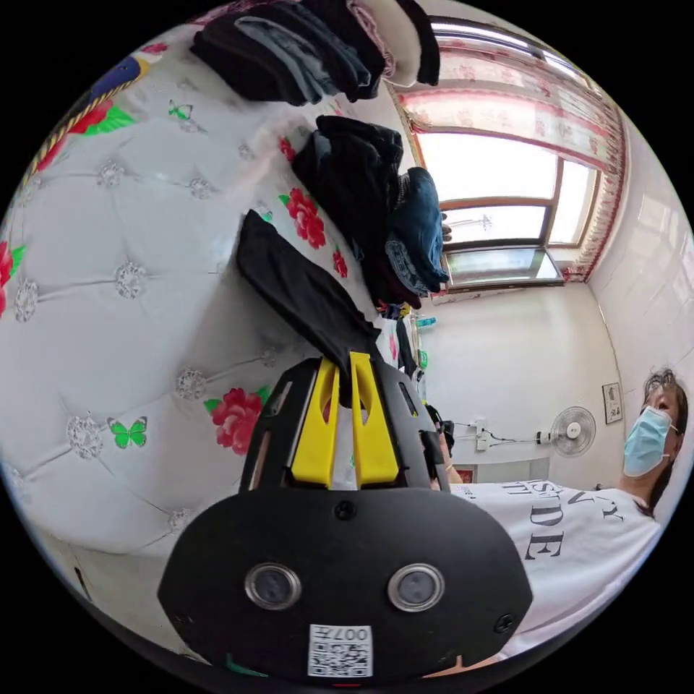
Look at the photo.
The camera sees pixel [258, 440] at a depth of 7.0 cm.
The camera sees pixel [365, 229] at a depth of 46.5 cm.
The camera sees pixel [468, 373] at a depth of 176.1 cm.
The camera sees pixel [472, 292] at a depth of 187.2 cm.
The camera sees pixel [217, 330] at a depth of 18.3 cm.
